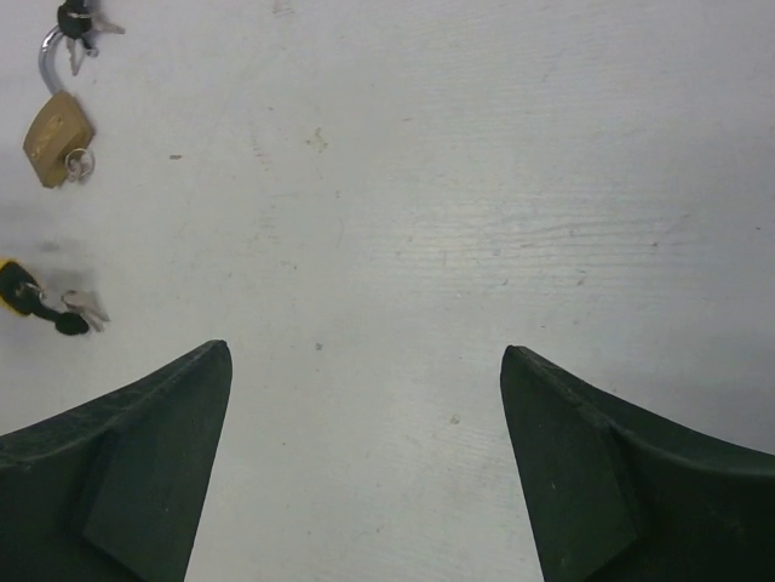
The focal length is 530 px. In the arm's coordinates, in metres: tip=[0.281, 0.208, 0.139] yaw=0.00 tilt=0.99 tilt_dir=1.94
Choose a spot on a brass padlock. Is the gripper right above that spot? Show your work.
Brass padlock: pixel (59, 133)
Where the gripper would land: (496, 331)
Error right in the image ≈ -0.356 m
Error up in the image ≈ 0.152 m
Image right, in the arm's axes = (cos(yaw), sin(yaw)) = (cos(0.00), sin(0.00)) = (1.000, 0.000)
Image up, in the arm's axes = (-sin(yaw), cos(yaw)) = (0.000, 1.000)
Move = error right * image right + error up * image up = -0.356 * (1.000, 0.000) + 0.152 * (0.000, 1.000) = (-0.356, 0.152) m
Goal = tip + move = (0.281, 0.208) + (-0.356, 0.152) = (-0.075, 0.360) m
Length of the move = sqrt((-0.356)^2 + 0.152^2) = 0.387 m
Lined up (within 0.02 m)? 0.387 >= 0.02, so no
